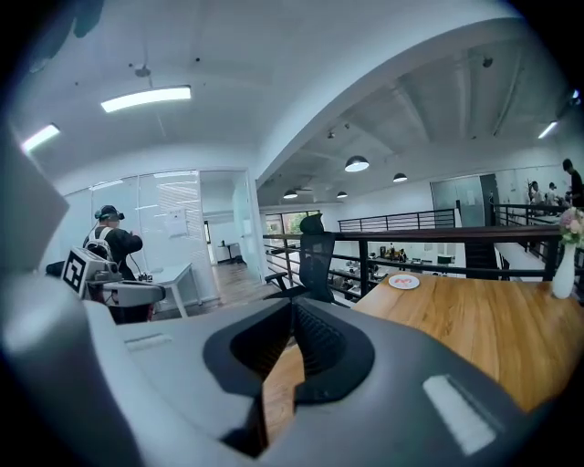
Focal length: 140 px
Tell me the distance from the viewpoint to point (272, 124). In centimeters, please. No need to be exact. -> 188
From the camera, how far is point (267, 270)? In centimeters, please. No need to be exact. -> 272
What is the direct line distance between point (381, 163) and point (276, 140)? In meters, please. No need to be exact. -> 5.27
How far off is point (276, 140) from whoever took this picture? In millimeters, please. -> 1800
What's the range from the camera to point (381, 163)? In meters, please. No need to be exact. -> 4.91
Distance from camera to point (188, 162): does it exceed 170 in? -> No.
